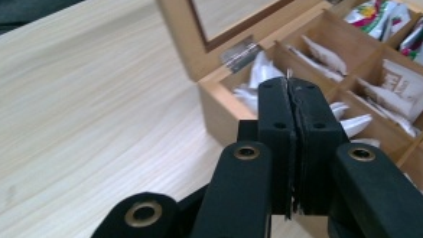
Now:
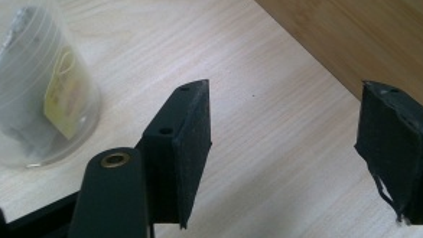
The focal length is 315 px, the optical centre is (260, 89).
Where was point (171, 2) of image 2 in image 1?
hidden
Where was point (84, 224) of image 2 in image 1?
on the gripper
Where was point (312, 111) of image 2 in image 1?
out of view
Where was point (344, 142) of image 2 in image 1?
out of view
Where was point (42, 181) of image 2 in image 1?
out of view
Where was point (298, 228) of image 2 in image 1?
out of view
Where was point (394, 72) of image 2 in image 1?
out of view
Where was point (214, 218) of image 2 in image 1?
out of view
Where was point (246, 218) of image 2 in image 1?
out of view
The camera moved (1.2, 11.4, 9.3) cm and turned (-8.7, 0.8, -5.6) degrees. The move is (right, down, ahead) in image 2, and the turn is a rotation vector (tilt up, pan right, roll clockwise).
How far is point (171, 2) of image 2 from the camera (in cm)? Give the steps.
Same point in image 1: hidden, so can't triangulate
Estimated depth ≈ 17.7 cm
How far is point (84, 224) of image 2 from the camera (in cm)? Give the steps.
Same point in image 1: it moves with the camera, so can't triangulate
Estimated depth ≈ 5.2 cm
